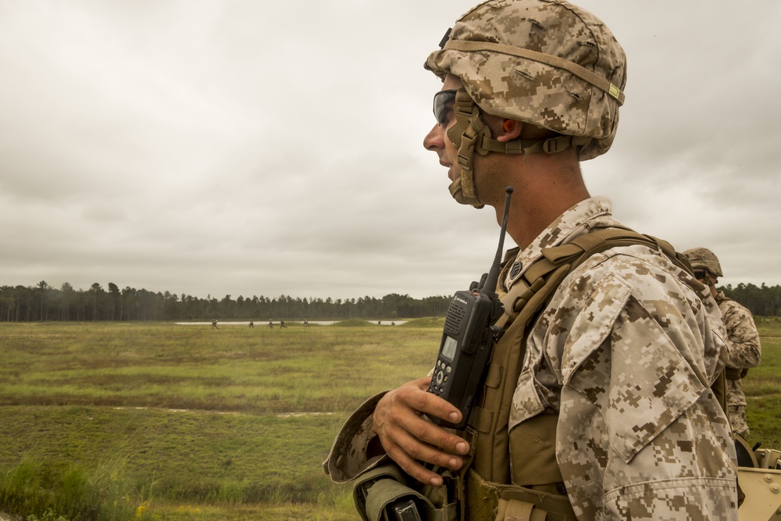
How much is the width of the handheld radio @ (x=468, y=337)? Report lengths in cm. Roughly is fine. Spell it out.

six centimetres

How far is the handheld radio @ (x=468, y=337) from me, looking through this camera? Report lengths in cm. Roughly is fine. Spell it out.

seventy-six centimetres

Guess how far the vest shoulder strap @ (x=518, y=331) is from the lens. Report lengths in cm. Roughly is fine. Spell it out.

seventy-four centimetres

